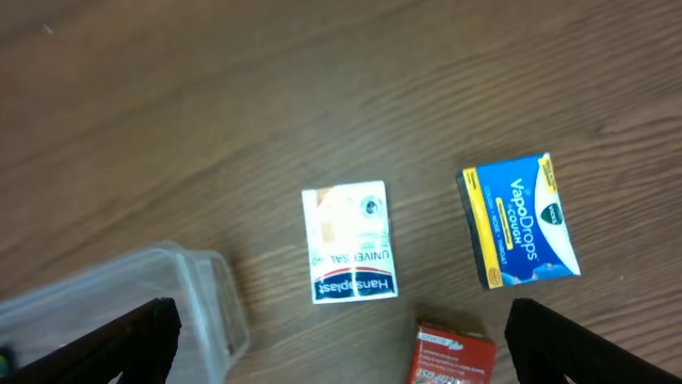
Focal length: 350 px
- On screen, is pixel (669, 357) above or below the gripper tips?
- below
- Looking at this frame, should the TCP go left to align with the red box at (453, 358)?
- nope
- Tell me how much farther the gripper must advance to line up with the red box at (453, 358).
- 0.145m
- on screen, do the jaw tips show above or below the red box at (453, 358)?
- above
